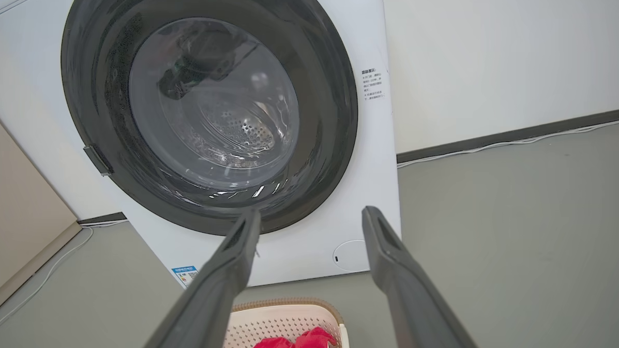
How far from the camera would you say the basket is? Around 50.4 cm.
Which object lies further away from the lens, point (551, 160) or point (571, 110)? Point (571, 110), it's more distant.
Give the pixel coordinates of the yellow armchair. I can't answer that: there isn't a yellow armchair in the photo.
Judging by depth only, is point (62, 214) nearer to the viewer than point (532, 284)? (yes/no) No
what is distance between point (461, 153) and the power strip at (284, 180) I can't find the power strip in this picture.
